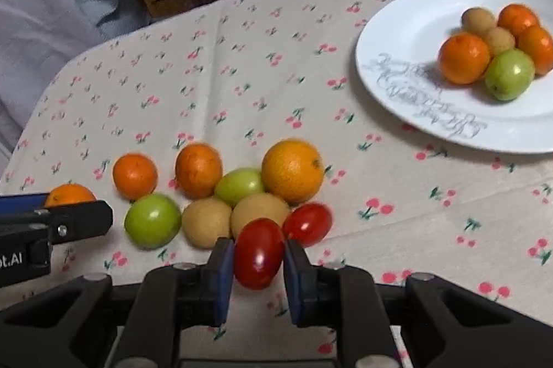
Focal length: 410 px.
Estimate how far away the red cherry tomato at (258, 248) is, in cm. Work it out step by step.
Actual size ≈ 2.7 cm
Endpoints: (256, 290), (261, 218)
Size in pixels = √((261 - 256)² + (290 - 218)²) = 72 px
Depth = focal length × actual size / size in pixels = 410 × 2.7 / 72 = 15.4 cm
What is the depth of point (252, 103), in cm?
29.4
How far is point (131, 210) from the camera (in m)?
0.223
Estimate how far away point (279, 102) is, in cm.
28.6
